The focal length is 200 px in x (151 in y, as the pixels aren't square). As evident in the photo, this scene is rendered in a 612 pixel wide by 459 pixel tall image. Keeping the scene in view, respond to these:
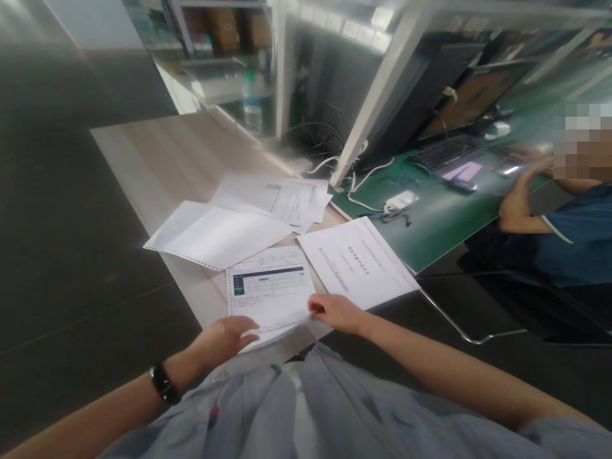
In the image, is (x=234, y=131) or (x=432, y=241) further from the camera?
(x=234, y=131)

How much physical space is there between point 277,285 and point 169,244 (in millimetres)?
321

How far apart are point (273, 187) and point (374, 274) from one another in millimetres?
473

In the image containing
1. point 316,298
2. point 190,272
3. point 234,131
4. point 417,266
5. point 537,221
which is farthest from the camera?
point 234,131

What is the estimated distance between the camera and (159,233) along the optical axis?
0.540 m

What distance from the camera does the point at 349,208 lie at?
2.136ft

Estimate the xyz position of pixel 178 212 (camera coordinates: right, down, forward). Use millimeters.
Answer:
(-376, -64, 581)

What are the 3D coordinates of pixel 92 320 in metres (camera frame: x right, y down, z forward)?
(-1.170, 0.667, 1.058)

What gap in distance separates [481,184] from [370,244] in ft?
1.983

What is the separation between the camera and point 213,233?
0.559 metres

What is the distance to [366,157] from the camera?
0.631 meters

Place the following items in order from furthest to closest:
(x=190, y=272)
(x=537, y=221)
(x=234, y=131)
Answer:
(x=234, y=131), (x=537, y=221), (x=190, y=272)

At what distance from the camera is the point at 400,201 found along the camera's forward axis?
67.8 cm

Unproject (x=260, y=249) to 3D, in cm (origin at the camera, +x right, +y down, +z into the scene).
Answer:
(-12.5, 7.3, 55.1)

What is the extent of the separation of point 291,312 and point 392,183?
643 mm

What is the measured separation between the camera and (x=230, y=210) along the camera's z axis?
60.6cm

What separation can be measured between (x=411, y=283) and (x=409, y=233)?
0.197m

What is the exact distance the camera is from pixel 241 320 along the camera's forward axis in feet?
1.234

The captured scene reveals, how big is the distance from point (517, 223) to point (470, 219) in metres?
0.119

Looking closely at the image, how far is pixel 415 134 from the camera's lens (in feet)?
2.374

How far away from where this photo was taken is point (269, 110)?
2.395 ft

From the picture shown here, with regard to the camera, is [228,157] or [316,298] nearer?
[316,298]

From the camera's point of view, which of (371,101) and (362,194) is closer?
(371,101)
